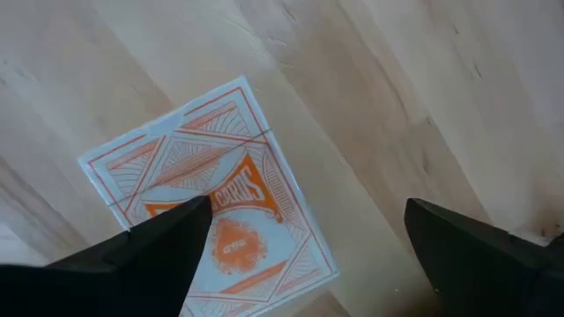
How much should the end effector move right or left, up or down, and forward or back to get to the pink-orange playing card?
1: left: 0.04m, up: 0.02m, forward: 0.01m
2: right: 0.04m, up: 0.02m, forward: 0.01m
1

